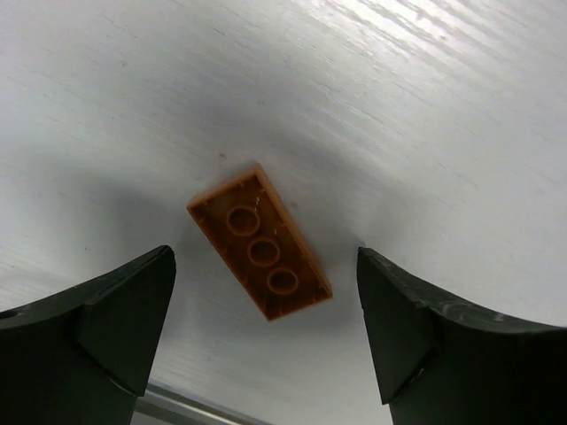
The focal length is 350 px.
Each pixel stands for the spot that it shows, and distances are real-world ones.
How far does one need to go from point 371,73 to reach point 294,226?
6.4 centimetres

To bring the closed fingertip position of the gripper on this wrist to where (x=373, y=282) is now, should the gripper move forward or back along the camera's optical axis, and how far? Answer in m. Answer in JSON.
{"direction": "back", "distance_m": 0.029}

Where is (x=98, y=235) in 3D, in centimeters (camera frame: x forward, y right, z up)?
(15.4, -7.9, -0.9)

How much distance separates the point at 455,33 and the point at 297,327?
0.456ft

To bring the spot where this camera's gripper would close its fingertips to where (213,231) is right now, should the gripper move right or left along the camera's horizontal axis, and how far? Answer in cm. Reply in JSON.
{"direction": "left", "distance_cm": 2.1}

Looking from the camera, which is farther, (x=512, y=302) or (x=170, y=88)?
(x=512, y=302)

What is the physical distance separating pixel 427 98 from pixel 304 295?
9.5 centimetres

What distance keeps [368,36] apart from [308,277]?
3.82 inches

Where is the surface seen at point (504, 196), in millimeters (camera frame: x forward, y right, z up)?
(137, 91, 8)

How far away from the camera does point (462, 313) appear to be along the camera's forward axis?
77mm

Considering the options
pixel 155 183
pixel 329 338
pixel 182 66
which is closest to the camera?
pixel 182 66

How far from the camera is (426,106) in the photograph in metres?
0.123

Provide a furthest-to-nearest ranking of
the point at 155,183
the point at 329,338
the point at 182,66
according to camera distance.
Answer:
the point at 329,338, the point at 155,183, the point at 182,66

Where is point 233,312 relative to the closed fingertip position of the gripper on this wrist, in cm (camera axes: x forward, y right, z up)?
(2.1, -1.6, -3.1)

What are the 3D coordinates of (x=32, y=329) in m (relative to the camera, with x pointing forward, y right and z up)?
(0.064, -0.046, -0.021)

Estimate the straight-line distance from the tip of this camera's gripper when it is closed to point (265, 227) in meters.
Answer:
0.013

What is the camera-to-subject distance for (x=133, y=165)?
13.9 cm

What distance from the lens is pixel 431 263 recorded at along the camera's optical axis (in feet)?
0.500

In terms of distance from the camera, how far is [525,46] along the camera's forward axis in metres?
0.113

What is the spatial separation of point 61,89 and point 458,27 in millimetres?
140

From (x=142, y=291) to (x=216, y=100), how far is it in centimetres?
7.2

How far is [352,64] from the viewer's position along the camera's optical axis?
0.388ft

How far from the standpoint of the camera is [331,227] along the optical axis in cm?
14.7

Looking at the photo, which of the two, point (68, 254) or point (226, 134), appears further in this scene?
point (68, 254)

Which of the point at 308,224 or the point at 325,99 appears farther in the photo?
the point at 308,224

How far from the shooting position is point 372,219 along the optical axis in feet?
0.473

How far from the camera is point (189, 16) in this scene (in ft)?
0.375
